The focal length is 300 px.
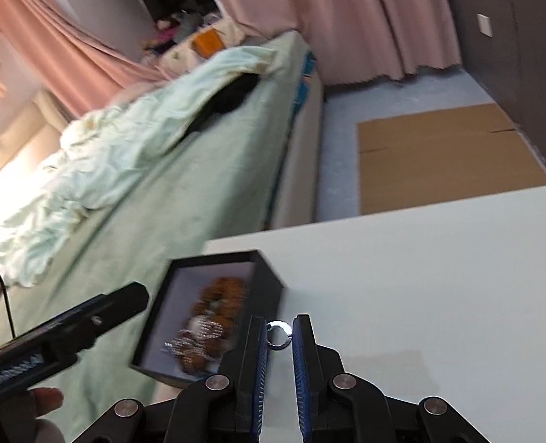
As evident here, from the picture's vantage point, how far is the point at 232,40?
1431mm

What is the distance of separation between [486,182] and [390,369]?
83.6 centimetres

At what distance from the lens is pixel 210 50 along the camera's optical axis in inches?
48.79

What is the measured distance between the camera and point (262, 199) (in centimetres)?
56.4

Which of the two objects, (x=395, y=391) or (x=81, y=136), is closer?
(x=395, y=391)

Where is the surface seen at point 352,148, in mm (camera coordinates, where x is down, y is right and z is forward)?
(-302, 319, 1152)

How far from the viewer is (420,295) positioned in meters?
0.208

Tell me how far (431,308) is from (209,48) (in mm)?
1437

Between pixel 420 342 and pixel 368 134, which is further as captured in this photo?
pixel 368 134

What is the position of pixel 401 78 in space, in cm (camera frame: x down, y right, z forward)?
(-77.2, 67.0, 134.1)

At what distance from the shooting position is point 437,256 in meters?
0.223

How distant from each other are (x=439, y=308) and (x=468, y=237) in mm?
74

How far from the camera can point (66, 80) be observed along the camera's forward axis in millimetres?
1605

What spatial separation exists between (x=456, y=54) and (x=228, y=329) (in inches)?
65.60

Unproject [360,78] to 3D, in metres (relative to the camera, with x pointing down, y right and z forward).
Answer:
(-0.785, 0.466, 1.430)

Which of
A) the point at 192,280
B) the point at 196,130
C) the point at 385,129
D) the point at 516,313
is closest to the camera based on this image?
the point at 516,313

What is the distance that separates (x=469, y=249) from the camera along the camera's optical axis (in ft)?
0.694

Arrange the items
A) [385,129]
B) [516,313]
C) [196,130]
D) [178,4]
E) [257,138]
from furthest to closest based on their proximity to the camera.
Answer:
[178,4] > [385,129] > [196,130] > [257,138] > [516,313]

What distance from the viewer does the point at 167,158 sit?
66.8 centimetres

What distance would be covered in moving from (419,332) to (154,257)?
1.182 feet

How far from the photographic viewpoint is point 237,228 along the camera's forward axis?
46.5cm

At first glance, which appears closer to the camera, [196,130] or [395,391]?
[395,391]

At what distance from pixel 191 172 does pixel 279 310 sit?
38.8cm
